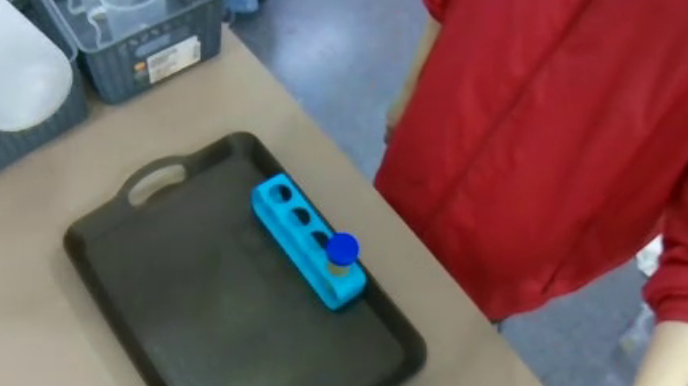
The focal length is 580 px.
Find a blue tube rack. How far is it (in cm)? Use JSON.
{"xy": [300, 231], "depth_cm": 66.2}
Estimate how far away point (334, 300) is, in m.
0.664
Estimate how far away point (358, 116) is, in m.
1.974
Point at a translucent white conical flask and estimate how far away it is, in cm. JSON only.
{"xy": [20, 68], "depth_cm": 36.7}
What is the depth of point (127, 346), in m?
0.625
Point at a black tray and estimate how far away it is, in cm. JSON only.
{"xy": [265, 378], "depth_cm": 65.1}
